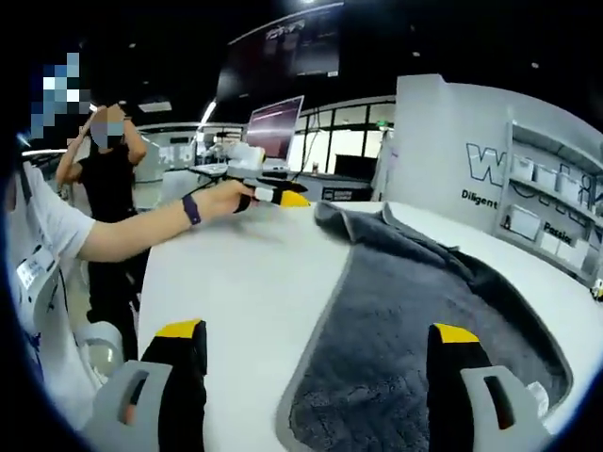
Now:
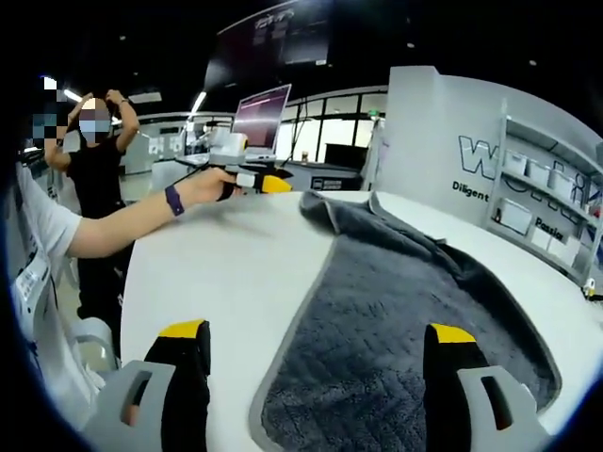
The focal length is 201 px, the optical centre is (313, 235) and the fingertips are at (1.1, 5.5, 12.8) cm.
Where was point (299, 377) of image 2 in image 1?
[325, 378]
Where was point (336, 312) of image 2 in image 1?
[358, 316]
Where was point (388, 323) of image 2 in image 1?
[408, 326]
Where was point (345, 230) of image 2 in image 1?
[362, 239]
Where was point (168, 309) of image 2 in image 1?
[183, 313]
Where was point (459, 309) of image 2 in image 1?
[473, 312]
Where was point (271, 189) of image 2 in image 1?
[289, 203]
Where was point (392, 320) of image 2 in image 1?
[411, 323]
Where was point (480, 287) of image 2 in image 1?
[493, 291]
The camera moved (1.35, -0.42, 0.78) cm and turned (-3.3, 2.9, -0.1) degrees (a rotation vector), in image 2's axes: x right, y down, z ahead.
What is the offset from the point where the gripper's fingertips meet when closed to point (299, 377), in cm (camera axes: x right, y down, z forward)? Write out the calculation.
In image 1: (325, 378)
Lens distortion: large, but it mostly cancels out here
Without the rotation = (325, 378) rotated by (3.3, -2.9, 0.1) degrees = (314, 361)
Disparity in y = 361 − 377 = -16 px
Pixels from centre = 361 − 235 = 126 px
Depth = (focal length × move down − pixels from centre × move ahead) / disparity = (201 × (-0.42) − 126 × 0.78) / (-16) = (-84.42 − 98.28) / (-16) = -182.7 / (-16) = 11.4 cm
Right of the camera ≈ -1.0 cm
Down from the camera ≈ 9.8 cm
Offset = (right, down, depth) − fingertips = (-1.0, 9.8, 11.4) − (1.1, 5.5, 12.8) = (-2.1, 4.3, -1.4) cm
Between the fingers? no
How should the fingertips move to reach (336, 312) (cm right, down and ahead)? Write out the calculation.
In image 1: (358, 316)
Lens distortion: too large to triangulate
Depth by eye ≈ 19.5 cm
Right of the camera ≈ 2.4 cm
Down from the camera ≈ 7.8 cm
Offset = (right, down, depth) − fingertips = (2.4, 7.8, 19.5) − (1.1, 5.5, 12.8) = (1.3, 2.3, 6.7) cm
Between the fingers? no
